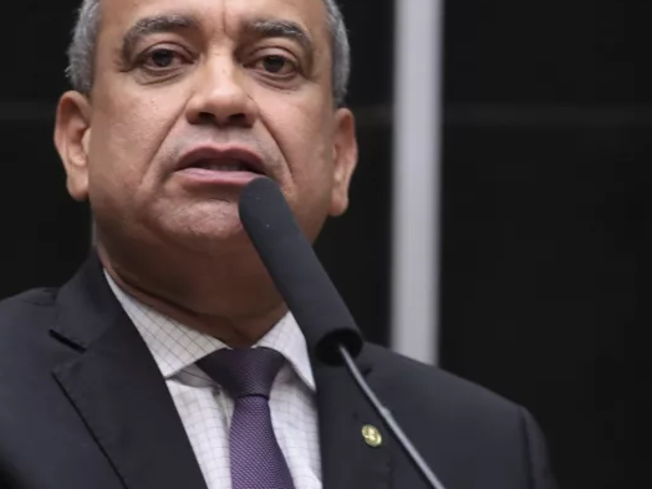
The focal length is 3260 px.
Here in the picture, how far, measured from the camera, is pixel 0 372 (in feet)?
12.4

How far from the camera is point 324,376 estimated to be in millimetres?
4083

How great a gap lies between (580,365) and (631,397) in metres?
0.18

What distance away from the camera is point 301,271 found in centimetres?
287

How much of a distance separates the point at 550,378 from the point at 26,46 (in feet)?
5.95

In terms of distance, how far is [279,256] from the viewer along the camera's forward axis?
296 cm

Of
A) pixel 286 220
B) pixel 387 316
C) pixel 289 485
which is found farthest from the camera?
pixel 387 316

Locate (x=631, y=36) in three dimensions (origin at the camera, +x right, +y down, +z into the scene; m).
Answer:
(0.90, -0.61, 9.60)

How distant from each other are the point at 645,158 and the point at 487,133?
47 cm

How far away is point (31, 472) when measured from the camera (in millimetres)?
3488

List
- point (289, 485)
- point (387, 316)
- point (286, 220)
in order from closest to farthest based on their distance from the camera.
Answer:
point (286, 220), point (289, 485), point (387, 316)

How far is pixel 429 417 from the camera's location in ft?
14.0

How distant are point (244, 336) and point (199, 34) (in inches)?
16.3

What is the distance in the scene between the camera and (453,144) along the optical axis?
31.1ft

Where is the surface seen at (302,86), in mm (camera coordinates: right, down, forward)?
(-29, -199, 4109)

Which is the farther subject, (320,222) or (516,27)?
(516,27)

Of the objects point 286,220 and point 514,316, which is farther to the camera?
point 514,316

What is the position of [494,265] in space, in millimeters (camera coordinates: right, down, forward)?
(493, 62, 9548)

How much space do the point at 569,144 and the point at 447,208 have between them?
404 millimetres

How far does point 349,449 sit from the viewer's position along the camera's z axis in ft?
12.8

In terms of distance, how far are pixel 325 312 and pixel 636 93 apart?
6911mm

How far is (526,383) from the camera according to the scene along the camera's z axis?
9573 mm

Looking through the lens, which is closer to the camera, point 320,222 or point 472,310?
point 320,222
